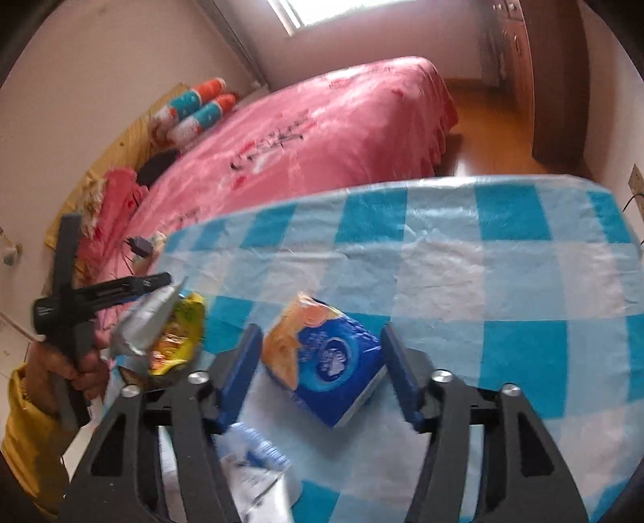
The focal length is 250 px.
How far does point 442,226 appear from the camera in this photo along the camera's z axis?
0.166 meters

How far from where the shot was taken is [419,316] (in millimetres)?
141

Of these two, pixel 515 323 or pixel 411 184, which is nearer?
pixel 515 323

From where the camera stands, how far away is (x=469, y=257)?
0.475 ft

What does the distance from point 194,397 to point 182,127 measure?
6.679ft

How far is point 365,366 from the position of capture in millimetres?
121

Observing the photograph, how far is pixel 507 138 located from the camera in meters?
0.937

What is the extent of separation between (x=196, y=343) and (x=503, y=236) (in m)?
0.261

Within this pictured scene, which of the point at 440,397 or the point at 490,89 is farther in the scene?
the point at 490,89

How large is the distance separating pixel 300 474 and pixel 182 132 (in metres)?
2.049

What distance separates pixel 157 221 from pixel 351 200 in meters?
0.974

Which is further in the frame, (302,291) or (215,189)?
(215,189)

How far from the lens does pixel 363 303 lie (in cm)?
16.3

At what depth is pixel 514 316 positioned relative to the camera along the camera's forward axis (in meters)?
0.111

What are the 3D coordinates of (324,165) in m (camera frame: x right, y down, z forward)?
(-0.001, -0.206, 0.478)

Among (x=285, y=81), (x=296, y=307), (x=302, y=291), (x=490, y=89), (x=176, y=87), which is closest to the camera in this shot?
(x=296, y=307)

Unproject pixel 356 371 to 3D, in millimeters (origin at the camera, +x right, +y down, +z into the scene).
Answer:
(16, 54, 120)

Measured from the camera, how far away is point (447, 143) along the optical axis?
3.595 ft

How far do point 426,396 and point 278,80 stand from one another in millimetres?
2955

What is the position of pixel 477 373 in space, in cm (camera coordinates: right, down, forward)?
(8.2, 5.8, 10.6)

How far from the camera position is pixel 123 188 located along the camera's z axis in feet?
3.901

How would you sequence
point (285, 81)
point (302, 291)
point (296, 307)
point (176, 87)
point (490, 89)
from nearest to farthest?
point (296, 307) < point (302, 291) < point (490, 89) < point (176, 87) < point (285, 81)

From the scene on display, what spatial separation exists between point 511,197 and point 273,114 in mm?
1082
